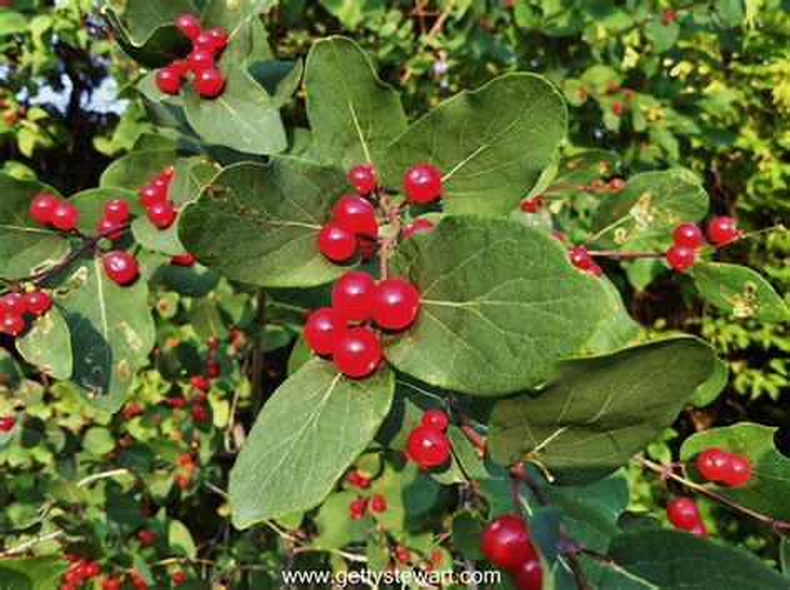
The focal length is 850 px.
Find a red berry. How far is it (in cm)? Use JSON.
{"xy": [507, 542], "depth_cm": 12.2}
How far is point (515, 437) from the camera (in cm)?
12.9
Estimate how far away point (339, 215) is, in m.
0.143
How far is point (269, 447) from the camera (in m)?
0.134
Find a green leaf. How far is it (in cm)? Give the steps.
Pixel: (600, 409)
Edges: (492, 457), (715, 357)
Size in the image = √((715 - 492)² + (457 - 357)²) = 244 px
Physical size ≈ 3.5 cm
Distance = focal length × physical size / size in the image = 850 × 3.5 / 244 = 12.2 cm
